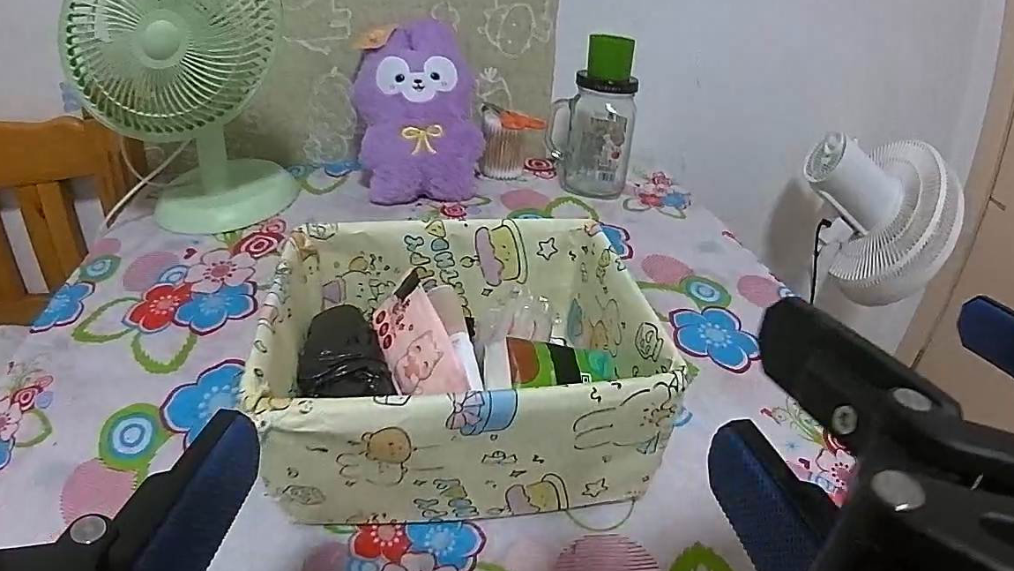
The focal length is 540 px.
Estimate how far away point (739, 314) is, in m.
0.435
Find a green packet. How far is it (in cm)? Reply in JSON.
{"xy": [564, 364], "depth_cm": 27.9}
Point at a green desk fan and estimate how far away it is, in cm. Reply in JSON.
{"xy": [172, 68], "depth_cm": 39.0}
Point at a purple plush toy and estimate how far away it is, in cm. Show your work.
Pixel: (419, 116)
Edge pixels: (359, 119), (473, 106)
Apparent size = √((473 − 359)² + (119 − 106)²) = 115 px
Real size ≈ 12.9 cm
Distance from the camera = focal length × real size / apparent size = 540 × 12.9 / 115 = 60.6 cm
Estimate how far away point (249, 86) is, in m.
0.454
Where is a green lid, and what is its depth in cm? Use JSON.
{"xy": [611, 57], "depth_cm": 55.4}
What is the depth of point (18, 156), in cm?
55.0
